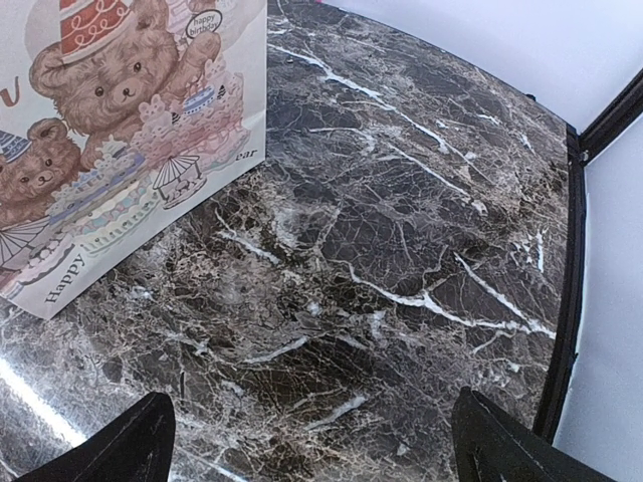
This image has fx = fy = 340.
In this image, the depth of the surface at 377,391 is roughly 0.20 m.
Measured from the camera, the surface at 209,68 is 0.15 m away.
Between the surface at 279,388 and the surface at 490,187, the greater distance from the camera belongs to the surface at 490,187.
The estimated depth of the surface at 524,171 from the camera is 0.30 m.
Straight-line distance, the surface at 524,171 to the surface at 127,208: 0.35 m.
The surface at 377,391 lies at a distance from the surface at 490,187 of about 0.20 m.
